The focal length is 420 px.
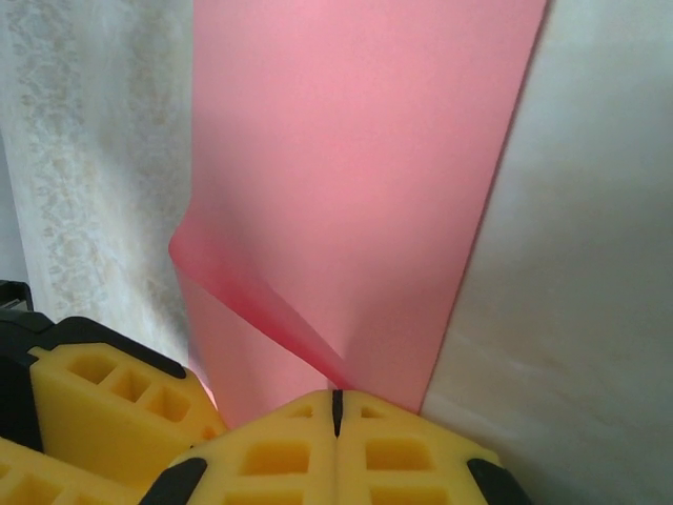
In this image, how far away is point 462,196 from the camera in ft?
0.215

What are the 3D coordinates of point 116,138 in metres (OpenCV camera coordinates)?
(-0.099, -0.053, 0.184)

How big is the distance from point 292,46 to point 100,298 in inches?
9.31

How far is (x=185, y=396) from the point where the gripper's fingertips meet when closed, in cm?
5.1

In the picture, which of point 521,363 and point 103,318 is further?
point 103,318

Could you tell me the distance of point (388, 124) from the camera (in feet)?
0.241

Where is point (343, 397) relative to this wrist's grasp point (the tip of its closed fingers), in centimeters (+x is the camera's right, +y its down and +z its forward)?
(0.1, -0.6, -0.8)

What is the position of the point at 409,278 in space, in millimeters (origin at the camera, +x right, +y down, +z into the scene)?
(13, 4, 76)

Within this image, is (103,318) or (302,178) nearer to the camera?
(302,178)

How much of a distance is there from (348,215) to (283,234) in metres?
0.024

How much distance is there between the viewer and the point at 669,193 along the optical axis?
0.046 m

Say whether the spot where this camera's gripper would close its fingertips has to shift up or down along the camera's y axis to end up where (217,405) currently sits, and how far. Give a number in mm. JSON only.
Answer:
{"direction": "down", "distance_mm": 20}

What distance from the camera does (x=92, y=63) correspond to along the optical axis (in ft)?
0.621

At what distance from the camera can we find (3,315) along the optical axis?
11.6cm

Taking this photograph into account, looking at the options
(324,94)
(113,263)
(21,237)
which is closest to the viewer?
(324,94)

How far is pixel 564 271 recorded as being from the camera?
0.056m

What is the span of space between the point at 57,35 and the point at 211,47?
0.579 feet

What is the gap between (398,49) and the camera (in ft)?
0.227

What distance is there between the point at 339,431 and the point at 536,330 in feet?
0.121

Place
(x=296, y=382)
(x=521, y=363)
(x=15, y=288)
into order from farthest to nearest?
(x=15, y=288)
(x=296, y=382)
(x=521, y=363)

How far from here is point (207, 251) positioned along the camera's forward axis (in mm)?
136

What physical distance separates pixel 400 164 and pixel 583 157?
0.096ft

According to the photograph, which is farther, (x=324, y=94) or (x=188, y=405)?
(x=188, y=405)

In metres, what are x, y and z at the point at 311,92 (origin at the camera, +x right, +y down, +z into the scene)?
(-0.005, -0.034, 0.086)

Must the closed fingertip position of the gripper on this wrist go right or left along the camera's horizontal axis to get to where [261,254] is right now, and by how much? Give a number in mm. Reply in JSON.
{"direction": "left", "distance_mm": 21}

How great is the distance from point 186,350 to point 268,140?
0.103 metres

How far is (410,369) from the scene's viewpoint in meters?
0.080
